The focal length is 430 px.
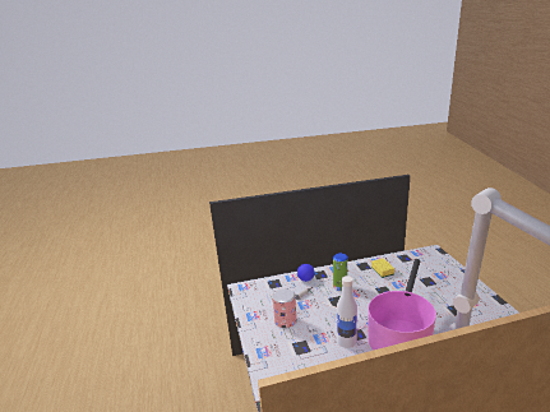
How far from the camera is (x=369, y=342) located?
125.5 centimetres

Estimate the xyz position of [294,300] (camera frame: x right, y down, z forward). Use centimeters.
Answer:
(6.3, 30.2, 133.8)

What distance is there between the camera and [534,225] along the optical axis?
0.965 m

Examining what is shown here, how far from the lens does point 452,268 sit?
1.607m

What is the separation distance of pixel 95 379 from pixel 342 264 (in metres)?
1.391

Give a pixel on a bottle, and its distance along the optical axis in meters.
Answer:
[346, 315], 1.207 meters

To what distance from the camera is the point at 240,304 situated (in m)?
1.506

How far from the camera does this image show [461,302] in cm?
117.6

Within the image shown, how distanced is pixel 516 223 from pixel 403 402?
0.510m

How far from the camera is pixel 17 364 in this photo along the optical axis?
2.224 metres

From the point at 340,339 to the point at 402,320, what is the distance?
239 mm

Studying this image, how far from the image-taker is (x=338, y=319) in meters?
1.232

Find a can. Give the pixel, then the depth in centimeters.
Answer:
[285, 308], 132.8 centimeters

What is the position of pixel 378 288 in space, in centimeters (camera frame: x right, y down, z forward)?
(38.2, 30.7, 152.2)

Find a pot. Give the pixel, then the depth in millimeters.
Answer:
(400,315), 1341 millimeters

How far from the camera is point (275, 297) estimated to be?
1340mm

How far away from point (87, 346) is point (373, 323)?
1.726 m
